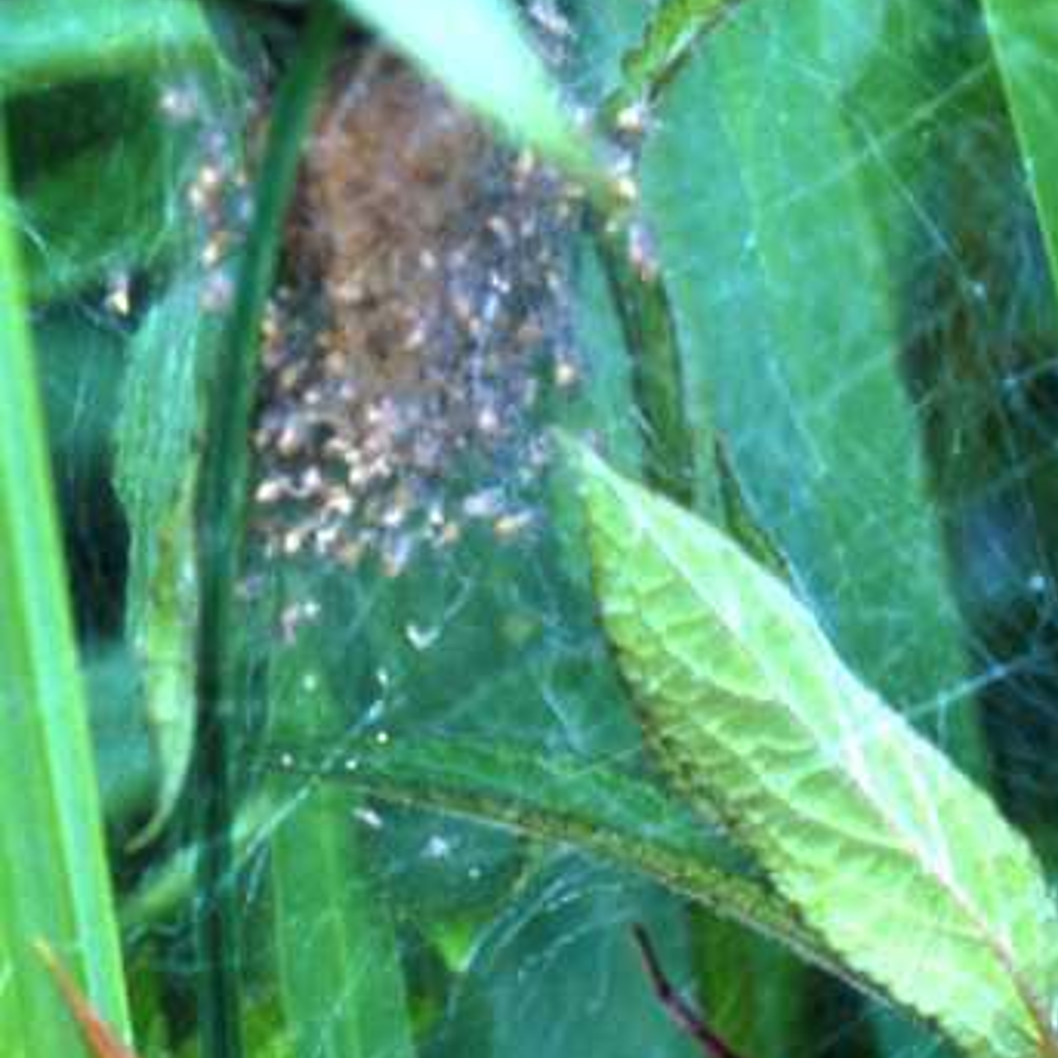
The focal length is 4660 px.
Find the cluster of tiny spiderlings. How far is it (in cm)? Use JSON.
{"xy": [405, 322], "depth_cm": 32.5}
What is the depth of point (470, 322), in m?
0.326
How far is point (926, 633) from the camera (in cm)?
33.9
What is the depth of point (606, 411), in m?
0.324
